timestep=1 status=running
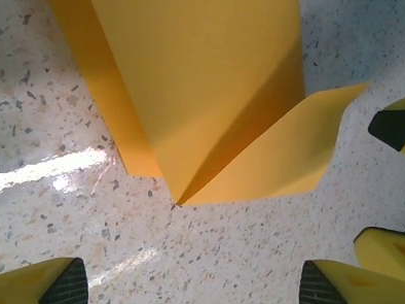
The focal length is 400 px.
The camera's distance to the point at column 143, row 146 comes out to 115 millimeters.
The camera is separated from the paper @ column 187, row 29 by 114 millimeters.
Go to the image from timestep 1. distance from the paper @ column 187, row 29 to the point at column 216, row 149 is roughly 41 millimeters
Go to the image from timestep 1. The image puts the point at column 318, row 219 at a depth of 272 millimeters.
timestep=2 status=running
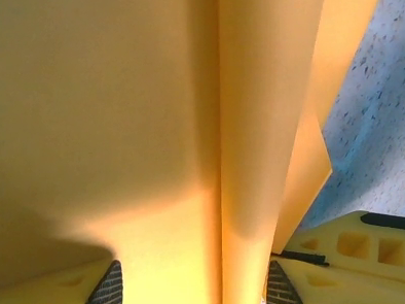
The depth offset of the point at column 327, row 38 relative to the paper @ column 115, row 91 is 35 millimeters.
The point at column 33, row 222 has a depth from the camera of 72 millimeters.
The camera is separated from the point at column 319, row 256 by 136 millimeters.
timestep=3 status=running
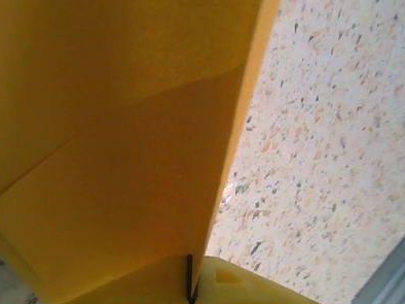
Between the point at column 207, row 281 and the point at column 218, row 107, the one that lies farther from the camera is the point at column 218, row 107.
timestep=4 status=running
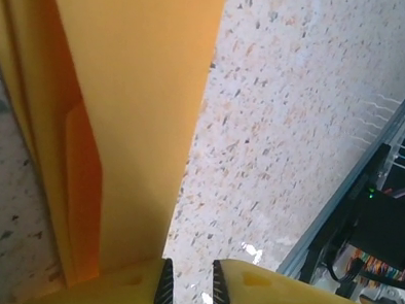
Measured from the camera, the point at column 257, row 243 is 199 millimeters away.
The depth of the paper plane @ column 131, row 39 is 62 millimeters.
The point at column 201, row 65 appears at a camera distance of 80 millimeters.
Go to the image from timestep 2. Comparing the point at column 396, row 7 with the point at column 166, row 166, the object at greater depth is the point at column 396, row 7.
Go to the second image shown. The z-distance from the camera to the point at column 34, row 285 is 75 millimeters.
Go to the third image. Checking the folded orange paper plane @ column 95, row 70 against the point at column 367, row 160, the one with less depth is the folded orange paper plane @ column 95, row 70.
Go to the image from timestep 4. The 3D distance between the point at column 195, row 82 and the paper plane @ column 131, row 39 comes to 21 millimeters.
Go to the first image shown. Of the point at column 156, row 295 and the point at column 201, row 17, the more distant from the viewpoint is the point at column 156, row 295.
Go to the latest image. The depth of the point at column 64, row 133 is 63 millimeters.
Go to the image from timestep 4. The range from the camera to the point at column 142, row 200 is 84 millimeters.
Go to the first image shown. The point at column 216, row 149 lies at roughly 134 millimeters from the camera.
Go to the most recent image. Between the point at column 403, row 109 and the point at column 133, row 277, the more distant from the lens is the point at column 403, row 109.
